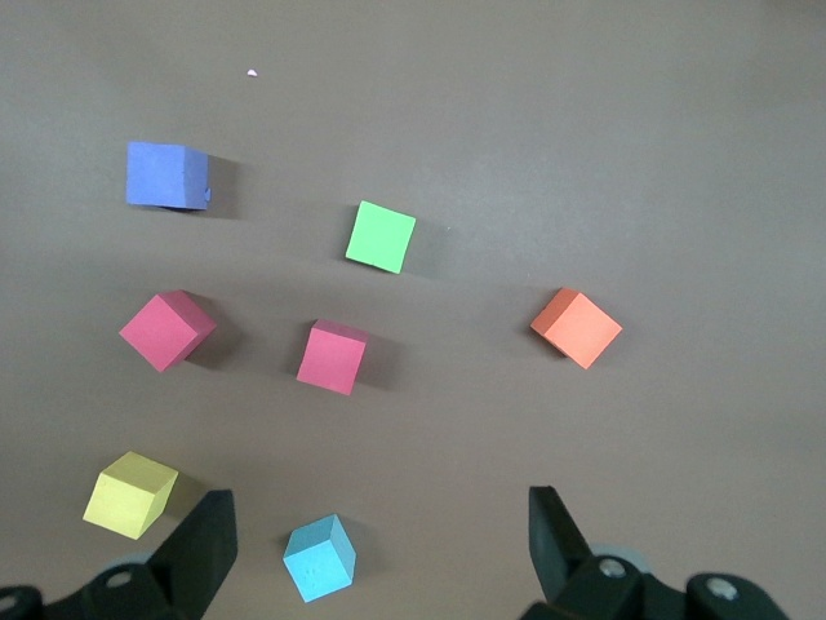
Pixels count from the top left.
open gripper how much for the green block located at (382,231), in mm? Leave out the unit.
56

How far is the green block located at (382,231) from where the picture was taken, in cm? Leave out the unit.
50.7

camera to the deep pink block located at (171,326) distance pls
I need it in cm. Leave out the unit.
51.8

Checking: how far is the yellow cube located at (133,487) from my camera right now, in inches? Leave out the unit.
21.2

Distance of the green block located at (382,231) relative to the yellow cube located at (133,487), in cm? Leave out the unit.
38.7

